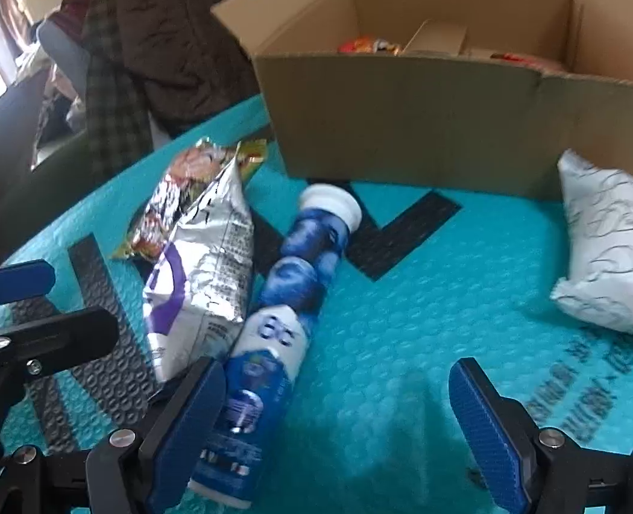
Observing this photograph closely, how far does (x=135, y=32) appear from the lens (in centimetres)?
55.9

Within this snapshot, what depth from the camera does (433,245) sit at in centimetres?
18.3

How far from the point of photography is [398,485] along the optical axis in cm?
11.7

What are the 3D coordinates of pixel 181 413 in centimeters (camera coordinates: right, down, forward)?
(-3.6, 4.0, 8.6)

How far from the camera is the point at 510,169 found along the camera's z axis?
17.7cm

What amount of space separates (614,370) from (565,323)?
1.35 inches

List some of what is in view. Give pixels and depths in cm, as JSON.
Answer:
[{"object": "white pouch", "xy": [629, 260], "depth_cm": 10.9}, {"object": "white cap", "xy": [332, 204], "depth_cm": 17.4}, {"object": "silver-purple packet", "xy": [202, 271], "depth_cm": 13.5}, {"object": "gold-red cereal bag", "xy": [176, 186], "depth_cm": 19.3}, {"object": "open cardboard box", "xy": [465, 114], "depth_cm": 15.9}]

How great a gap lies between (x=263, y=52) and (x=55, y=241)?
212mm

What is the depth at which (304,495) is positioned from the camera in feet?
0.40

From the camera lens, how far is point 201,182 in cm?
18.8

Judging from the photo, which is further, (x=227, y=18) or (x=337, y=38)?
(x=337, y=38)

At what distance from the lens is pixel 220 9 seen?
16.6 cm

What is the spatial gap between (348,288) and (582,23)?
1.086 ft

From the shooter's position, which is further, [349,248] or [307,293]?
[349,248]

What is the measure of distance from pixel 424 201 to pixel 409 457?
0.14 meters

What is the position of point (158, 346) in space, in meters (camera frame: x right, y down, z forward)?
(-0.053, 0.029, 0.113)

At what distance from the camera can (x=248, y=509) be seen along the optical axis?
0.12 metres

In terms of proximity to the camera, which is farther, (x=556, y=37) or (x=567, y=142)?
(x=556, y=37)
